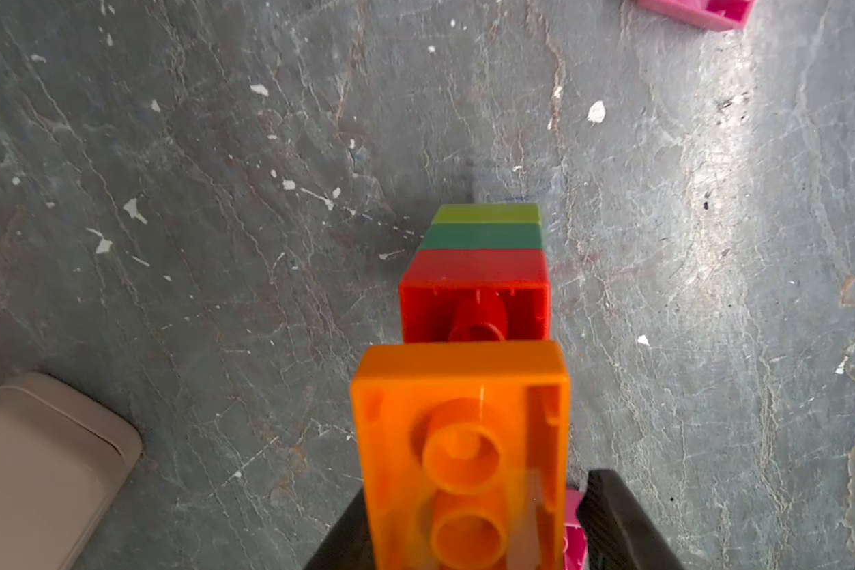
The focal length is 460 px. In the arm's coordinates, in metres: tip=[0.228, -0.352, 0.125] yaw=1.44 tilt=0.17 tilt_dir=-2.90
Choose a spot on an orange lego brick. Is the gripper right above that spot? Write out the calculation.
Orange lego brick: pixel (462, 409)
Spot straight below the gripper: (490, 505)
Gap right in the image ≈ -0.002 m
Gap up in the image ≈ 0.036 m
Image right, in the arm's axes = (cos(yaw), sin(yaw)) = (cos(1.44), sin(1.44)) = (0.130, 0.991)
Image up, in the arm's axes = (-sin(yaw), cos(yaw)) = (-0.991, 0.130)
Move = gap right × image right + gap up × image up = -0.002 × (0.130, 0.991) + 0.036 × (-0.991, 0.130) = (-0.036, 0.003) m
Goal = tip + move = (0.228, -0.352) + (-0.036, 0.003) = (0.192, -0.349) m
Distance to move = √((-0.036)² + 0.003²) = 0.036 m
Lined up (within 0.02 m)? 0.036 ≥ 0.02, so no
